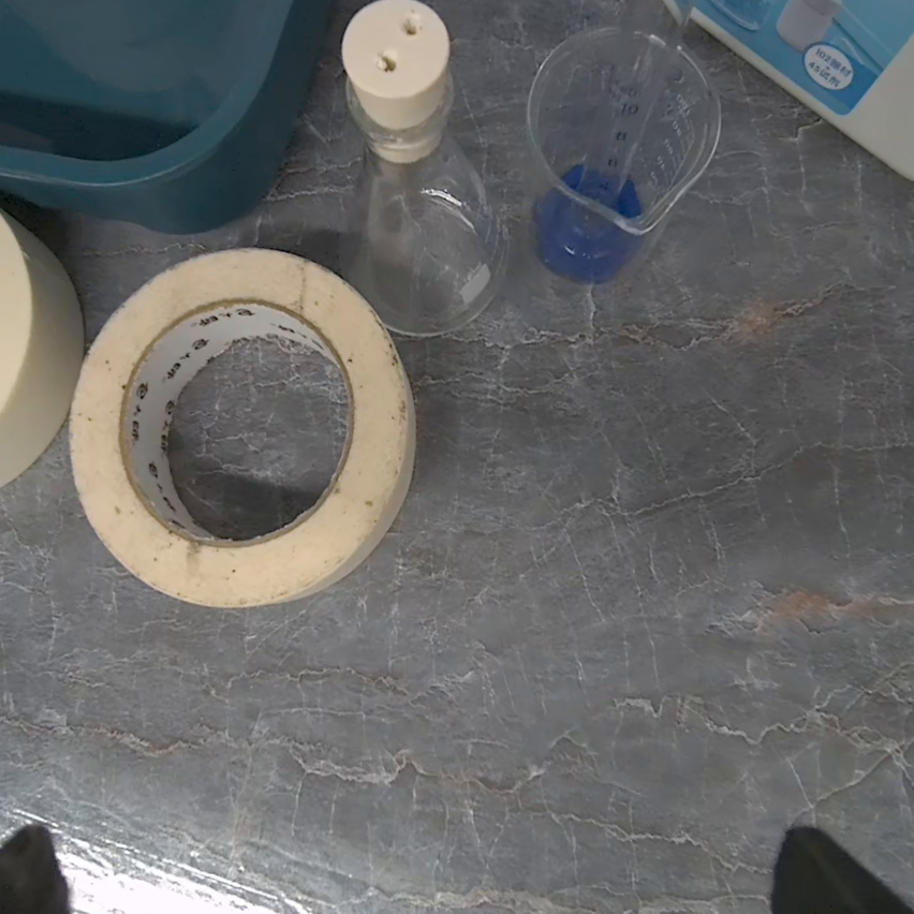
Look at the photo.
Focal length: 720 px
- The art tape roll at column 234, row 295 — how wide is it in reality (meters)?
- 0.119 meters.
